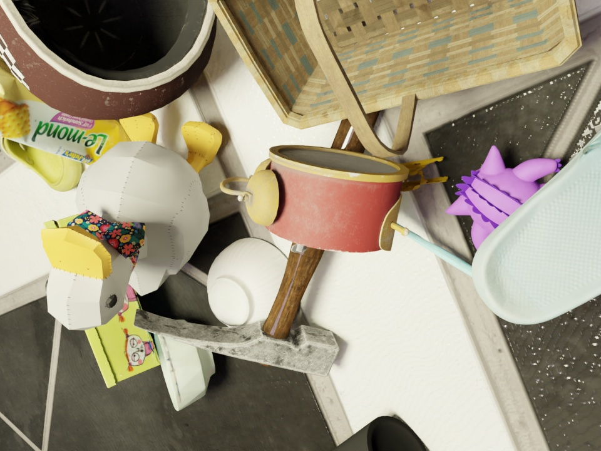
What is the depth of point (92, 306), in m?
0.719
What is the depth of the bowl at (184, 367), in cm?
73.9
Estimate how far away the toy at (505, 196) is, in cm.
48.4
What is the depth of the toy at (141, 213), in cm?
60.2
